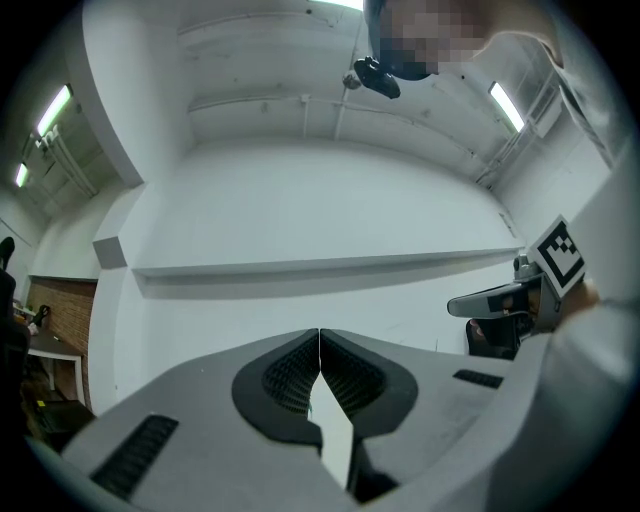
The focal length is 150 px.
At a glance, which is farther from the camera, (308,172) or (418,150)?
(418,150)

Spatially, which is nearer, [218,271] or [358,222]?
[218,271]

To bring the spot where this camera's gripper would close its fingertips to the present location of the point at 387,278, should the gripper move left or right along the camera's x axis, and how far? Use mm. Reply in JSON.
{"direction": "right", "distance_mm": 462}

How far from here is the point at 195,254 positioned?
721 millimetres

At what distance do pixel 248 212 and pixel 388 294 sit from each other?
1.07 metres

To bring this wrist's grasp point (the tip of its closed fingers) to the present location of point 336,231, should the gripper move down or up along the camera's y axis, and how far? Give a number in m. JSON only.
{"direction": "up", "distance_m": 0.197}

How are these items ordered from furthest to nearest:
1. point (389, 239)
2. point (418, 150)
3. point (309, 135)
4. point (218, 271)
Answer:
1. point (418, 150)
2. point (309, 135)
3. point (389, 239)
4. point (218, 271)

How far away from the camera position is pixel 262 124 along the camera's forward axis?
1395mm

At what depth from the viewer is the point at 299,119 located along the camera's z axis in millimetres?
1410

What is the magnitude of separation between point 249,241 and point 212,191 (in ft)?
2.00

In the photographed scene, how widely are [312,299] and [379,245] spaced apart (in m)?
0.53

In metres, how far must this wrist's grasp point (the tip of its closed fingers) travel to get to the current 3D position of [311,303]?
0.78

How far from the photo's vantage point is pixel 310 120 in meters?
1.41

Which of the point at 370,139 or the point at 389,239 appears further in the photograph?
the point at 370,139

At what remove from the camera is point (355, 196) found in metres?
1.12

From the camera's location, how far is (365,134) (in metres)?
1.61

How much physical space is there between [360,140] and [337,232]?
1.63m

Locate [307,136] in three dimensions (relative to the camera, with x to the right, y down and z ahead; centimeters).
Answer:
(-15.8, -146.4, 158.8)

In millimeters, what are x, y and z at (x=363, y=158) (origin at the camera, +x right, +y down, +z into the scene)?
(482, -1077, 1491)

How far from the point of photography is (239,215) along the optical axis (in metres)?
0.89

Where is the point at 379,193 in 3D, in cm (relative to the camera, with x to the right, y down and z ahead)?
(50.7, -52.5, 119.6)

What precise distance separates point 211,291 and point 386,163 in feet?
6.81

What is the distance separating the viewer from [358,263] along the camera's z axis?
0.96 m

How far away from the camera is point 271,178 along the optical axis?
110.0cm

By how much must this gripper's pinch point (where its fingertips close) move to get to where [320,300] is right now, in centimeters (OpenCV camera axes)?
(-0.7, 21.9, 76.2)

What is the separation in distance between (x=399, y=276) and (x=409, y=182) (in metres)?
1.08

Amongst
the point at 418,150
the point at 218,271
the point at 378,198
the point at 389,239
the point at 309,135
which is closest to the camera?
the point at 218,271
